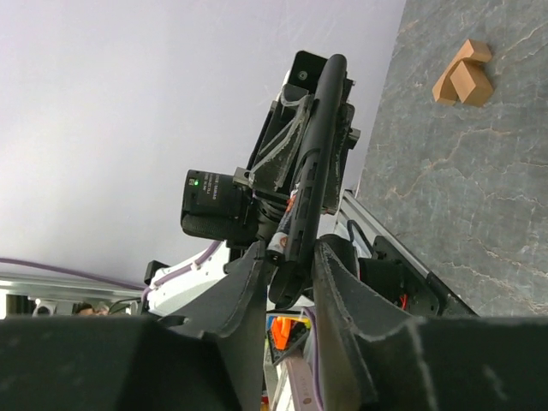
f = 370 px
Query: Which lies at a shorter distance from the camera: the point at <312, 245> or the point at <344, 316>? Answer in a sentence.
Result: Between the point at <312, 245> and the point at <344, 316>, the one that comes first in depth is the point at <344, 316>.
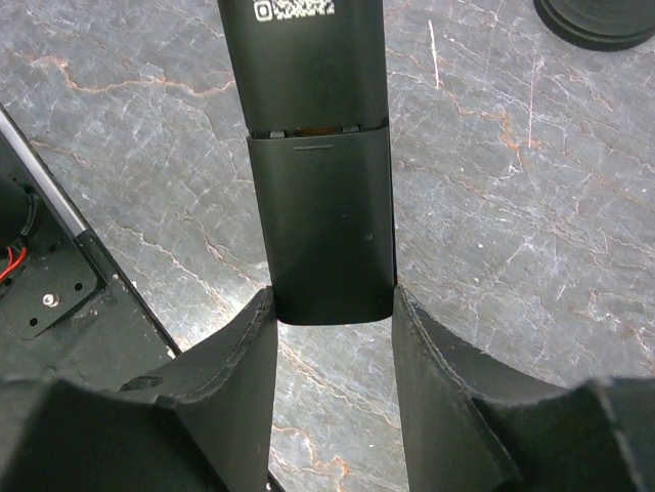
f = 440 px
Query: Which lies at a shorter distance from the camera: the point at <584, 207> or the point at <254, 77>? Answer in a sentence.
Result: Between the point at <584, 207> and the point at <254, 77>, the one that comes first in depth is the point at <254, 77>.
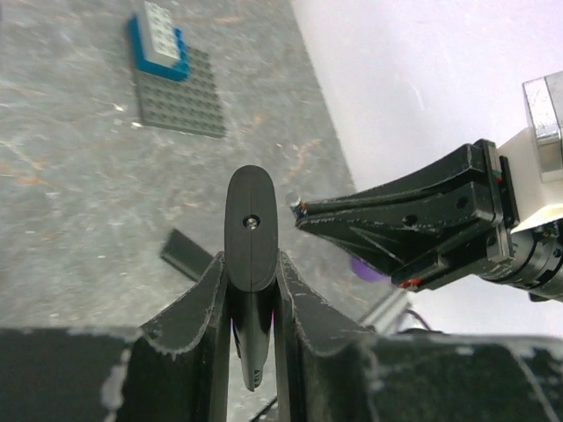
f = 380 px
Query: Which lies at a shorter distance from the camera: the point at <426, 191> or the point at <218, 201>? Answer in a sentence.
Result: Between the point at <426, 191> and the point at <218, 201>, the one that comes first in depth is the point at <426, 191>.
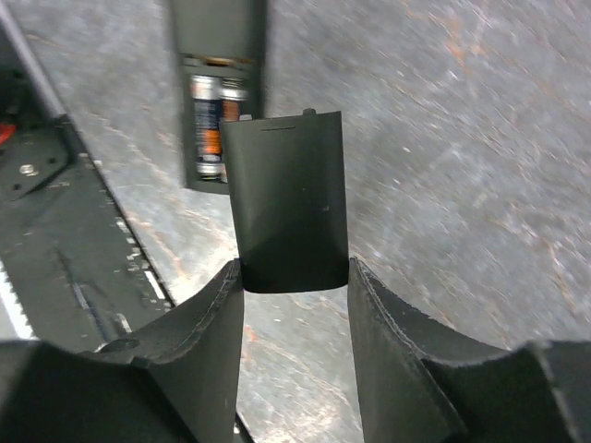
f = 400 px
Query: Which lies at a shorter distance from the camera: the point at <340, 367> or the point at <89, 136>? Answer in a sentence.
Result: Between the point at <340, 367> and the point at <89, 136>, the one that comes first in depth is the point at <340, 367>.
